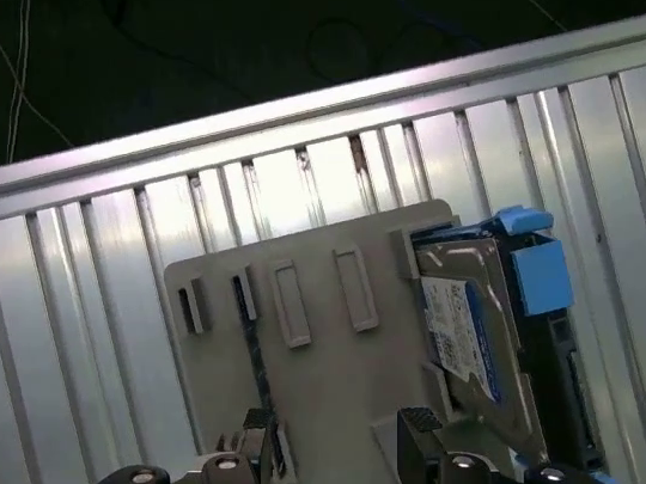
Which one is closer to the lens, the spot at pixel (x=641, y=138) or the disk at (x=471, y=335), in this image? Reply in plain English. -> The disk at (x=471, y=335) is the nearer one.
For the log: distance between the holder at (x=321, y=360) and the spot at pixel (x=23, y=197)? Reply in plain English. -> Estimated: 23.8 centimeters.
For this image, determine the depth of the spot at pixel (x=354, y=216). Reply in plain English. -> The depth is 33.7 centimeters.
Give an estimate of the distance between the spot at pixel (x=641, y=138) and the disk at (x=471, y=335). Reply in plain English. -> roughly 23.3 centimeters
